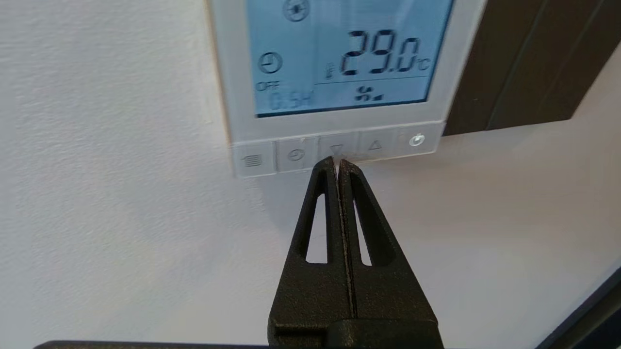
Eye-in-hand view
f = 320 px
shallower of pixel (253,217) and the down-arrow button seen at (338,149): down-arrow button seen at (338,149)
